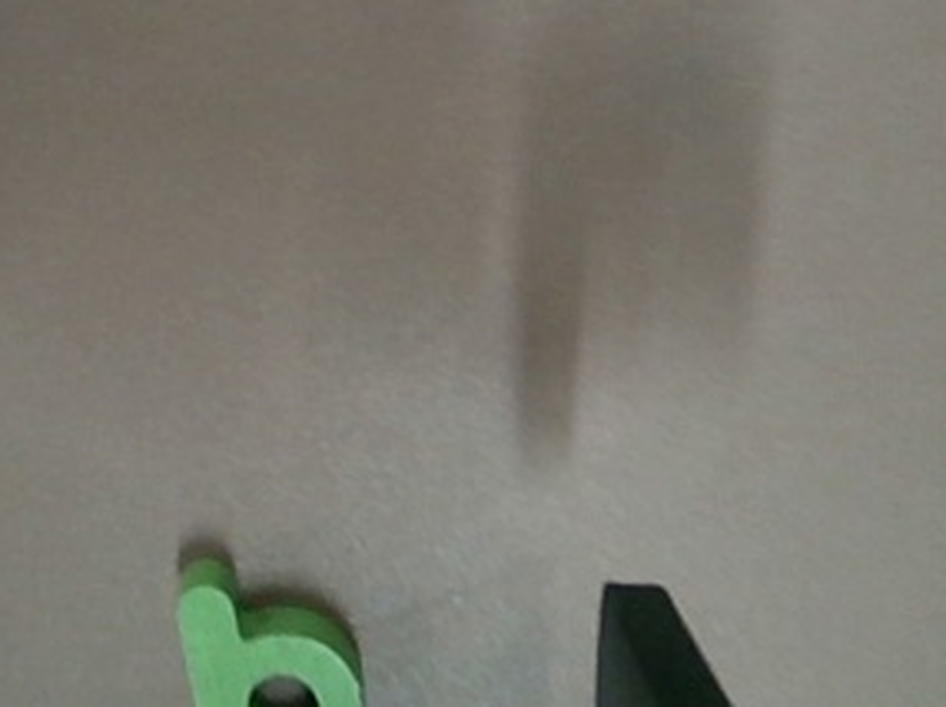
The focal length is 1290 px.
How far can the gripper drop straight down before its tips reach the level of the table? About 2.4 cm.
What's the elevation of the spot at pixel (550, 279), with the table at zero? About 0.0 cm.
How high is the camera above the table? About 17.4 cm.
